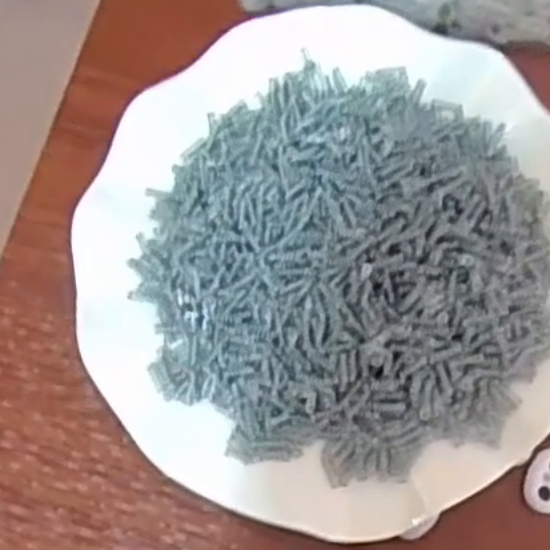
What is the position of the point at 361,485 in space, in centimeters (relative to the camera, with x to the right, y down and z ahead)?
(3.0, 7.2, 29.5)

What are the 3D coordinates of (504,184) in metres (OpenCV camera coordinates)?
(0.081, -0.032, 0.308)

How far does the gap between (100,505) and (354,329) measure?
116 mm

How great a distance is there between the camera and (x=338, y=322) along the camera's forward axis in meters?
0.312

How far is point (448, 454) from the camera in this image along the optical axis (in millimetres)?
294

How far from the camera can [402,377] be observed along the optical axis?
30.2 centimetres

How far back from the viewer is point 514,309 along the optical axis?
29.9cm

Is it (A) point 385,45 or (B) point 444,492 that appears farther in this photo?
(A) point 385,45

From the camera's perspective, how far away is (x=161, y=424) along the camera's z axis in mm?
306

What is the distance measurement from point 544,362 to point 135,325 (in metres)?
0.145

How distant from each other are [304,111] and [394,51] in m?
0.044

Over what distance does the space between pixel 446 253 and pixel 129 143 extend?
0.124 metres

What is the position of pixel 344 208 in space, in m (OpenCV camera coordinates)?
(0.025, -0.024, 0.314)

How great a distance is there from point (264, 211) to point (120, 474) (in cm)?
11.3

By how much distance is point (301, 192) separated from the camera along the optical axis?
1.043 ft

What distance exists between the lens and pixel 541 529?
30.0 cm

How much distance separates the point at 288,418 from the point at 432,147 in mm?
109

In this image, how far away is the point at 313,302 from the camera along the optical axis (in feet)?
1.030

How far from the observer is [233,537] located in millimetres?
314

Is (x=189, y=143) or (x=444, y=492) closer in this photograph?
(x=444, y=492)

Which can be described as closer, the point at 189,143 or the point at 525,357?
the point at 525,357
